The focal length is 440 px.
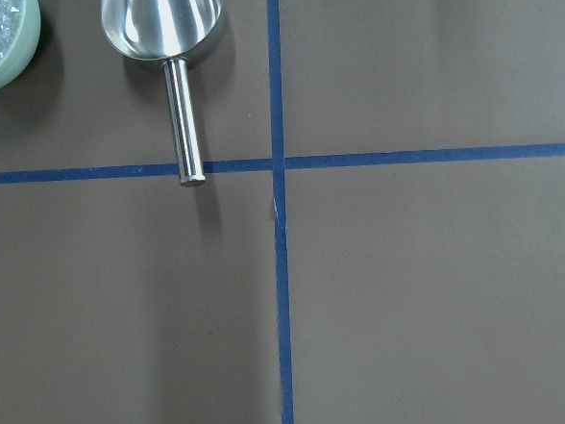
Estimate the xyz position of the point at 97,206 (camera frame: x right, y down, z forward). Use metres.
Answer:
(-0.158, -0.005, 0.380)

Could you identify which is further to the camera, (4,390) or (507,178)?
(4,390)

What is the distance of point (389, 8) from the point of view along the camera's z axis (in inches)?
14.39

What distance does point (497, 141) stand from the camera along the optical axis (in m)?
0.358

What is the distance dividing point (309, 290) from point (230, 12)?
24.3 centimetres

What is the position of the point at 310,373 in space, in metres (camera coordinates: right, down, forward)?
(0.023, 0.132, 0.364)

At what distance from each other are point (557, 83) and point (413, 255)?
0.180 metres

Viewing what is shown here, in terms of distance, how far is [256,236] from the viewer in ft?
1.213

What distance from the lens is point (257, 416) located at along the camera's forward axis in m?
0.366

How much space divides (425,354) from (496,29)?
0.883ft

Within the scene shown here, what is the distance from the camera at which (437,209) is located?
0.360 meters

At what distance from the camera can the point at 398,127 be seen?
0.363m

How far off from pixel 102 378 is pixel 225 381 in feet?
0.346

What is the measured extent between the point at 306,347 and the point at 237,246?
100 millimetres

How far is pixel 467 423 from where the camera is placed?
35.4cm

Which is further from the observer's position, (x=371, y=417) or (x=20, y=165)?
(x=20, y=165)

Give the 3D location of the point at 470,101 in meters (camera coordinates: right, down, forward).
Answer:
(0.152, -0.090, 0.360)

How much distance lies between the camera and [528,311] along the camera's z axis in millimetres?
353

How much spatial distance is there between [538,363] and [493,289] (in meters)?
0.068

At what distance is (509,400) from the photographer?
13.88 inches
